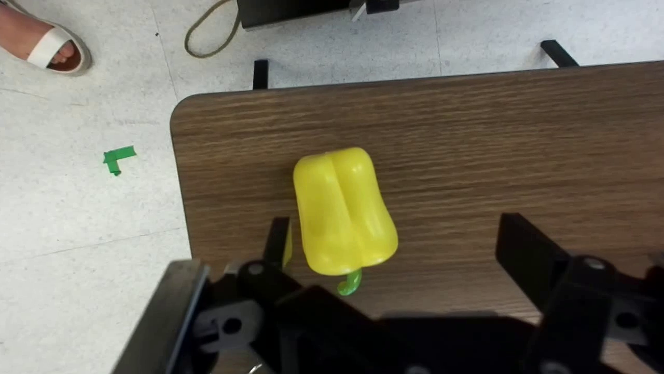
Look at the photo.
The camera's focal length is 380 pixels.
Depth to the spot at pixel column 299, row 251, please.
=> 242 mm or so.
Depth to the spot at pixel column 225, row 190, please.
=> 230 mm or so.
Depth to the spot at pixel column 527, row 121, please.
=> 228 mm or so.
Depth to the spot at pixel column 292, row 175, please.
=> 229 mm or so.
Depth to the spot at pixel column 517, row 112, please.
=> 226 mm or so.
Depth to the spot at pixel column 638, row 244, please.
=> 251 mm or so.
